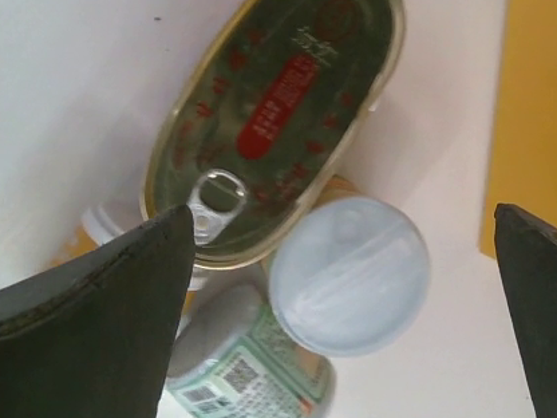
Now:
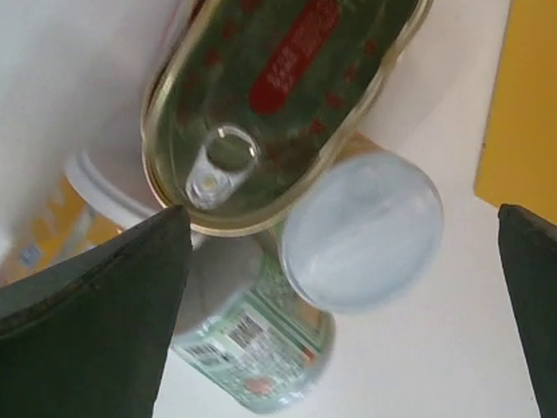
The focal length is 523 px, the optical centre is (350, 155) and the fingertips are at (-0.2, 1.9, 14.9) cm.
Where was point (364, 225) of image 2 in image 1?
[350, 265]
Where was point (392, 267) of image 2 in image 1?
[381, 308]
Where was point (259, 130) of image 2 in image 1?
[246, 174]
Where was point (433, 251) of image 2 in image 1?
[421, 293]
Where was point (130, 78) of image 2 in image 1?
[145, 139]
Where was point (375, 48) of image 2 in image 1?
[350, 100]
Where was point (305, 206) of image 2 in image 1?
[291, 245]
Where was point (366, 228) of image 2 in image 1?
[352, 268]
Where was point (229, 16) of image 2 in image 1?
[219, 74]
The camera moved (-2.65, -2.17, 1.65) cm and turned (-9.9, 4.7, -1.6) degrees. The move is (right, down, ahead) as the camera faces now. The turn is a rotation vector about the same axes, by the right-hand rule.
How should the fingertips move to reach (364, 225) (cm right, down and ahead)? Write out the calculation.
In image 1: (350, 265)
Lens distortion: small
Without the rotation = (350, 265) rotated by (9.9, -4.7, 1.6) degrees = (306, 173)
Parallax in x = 306 - 364 = -58 px
Pixels from centre = 306 - 350 = -44 px
Depth = (focal length · move right - pixels from centre · move ahead) / parallax = (523 · (-2.65) - (-44) · 1.65) / (-58) = (-1385.95 - (-72.6)) / (-58) = -1313.35 / (-58) = 22.6 cm
Right of the camera = (x - centre x) · depth / focal length = (364 - 350) · 22.6 / 523 = 0.6 cm
Down from the camera = (y - centre y) · depth / focal length = (225 - 155) · 22.6 / 523 = 3.0 cm
Offset = (right, down, depth) - fingertips = (0.6, 3.0, 22.6) - (-0.2, 1.9, 14.9) = (0.8, 1.1, 7.7) cm
Between the fingers? no
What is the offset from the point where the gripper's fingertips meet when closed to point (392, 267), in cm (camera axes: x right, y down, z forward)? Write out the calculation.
In image 1: (381, 308)
Lens distortion: small
Without the rotation = (381, 308) rotated by (9.9, -4.7, 1.6) degrees = (335, 214)
Parallax in x = 335 - 392 = -57 px
Pixels from centre = 335 - 350 = -15 px
Depth = (focal length · move right - pixels from centre · move ahead) / parallax = (523 · (-2.65) - (-15) · 1.65) / (-57) = (-1385.95 - (-24.75)) / (-57) = -1361.2 / (-57) = 23.9 cm
Right of the camera = (x - centre x) · depth / focal length = (392 - 350) · 23.9 / 523 = 1.9 cm
Down from the camera = (y - centre y) · depth / focal length = (267 - 155) · 23.9 / 523 = 5.1 cm
Offset = (right, down, depth) - fingertips = (1.9, 5.1, 23.9) - (-0.2, 1.9, 14.9) = (2.1, 3.2, 9.0) cm
Between the fingers? no
